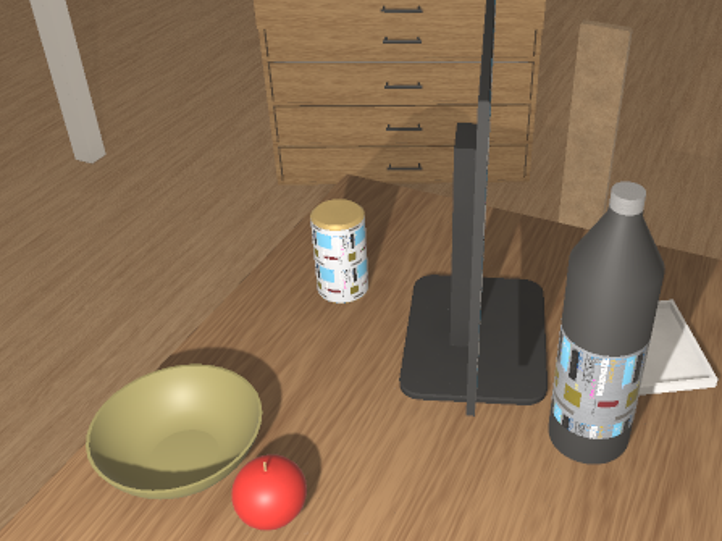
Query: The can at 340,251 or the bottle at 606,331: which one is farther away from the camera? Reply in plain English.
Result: Between the can at 340,251 and the bottle at 606,331, the greater distance from the camera belongs to the can.
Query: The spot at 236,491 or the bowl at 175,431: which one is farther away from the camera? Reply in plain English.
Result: Between the spot at 236,491 and the bowl at 175,431, the greater distance from the camera belongs to the bowl at 175,431.
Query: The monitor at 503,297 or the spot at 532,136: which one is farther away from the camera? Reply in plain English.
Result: Between the monitor at 503,297 and the spot at 532,136, the greater distance from the camera belongs to the spot at 532,136.
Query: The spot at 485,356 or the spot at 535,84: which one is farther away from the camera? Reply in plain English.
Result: Between the spot at 485,356 and the spot at 535,84, the greater distance from the camera belongs to the spot at 535,84.
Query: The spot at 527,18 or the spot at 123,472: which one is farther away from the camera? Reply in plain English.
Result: Between the spot at 527,18 and the spot at 123,472, the greater distance from the camera belongs to the spot at 527,18.
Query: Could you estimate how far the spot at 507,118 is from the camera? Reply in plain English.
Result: Looking through the camera, the spot at 507,118 is about 2767 millimetres away.
